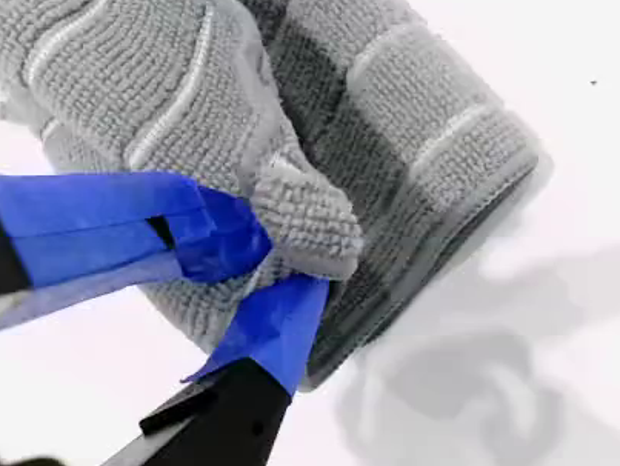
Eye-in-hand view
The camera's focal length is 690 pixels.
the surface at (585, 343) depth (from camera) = 15.7 centimeters.
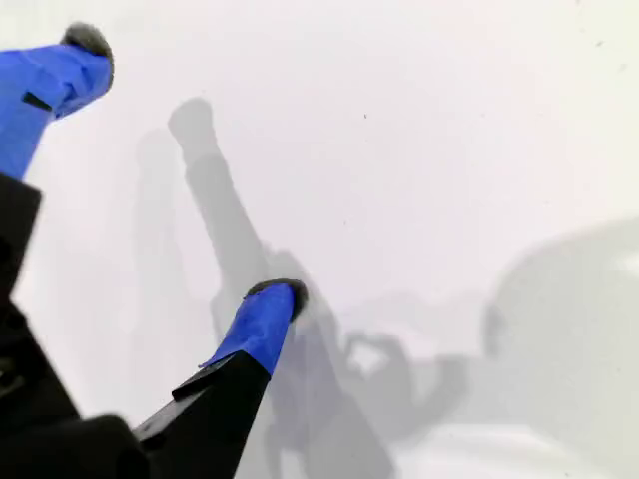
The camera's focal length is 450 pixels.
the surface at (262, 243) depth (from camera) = 12.7 centimeters.
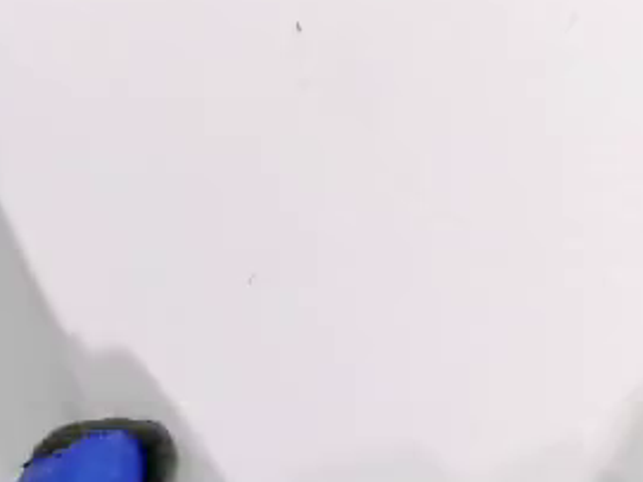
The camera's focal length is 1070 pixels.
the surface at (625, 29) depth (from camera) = 10.2 centimeters.
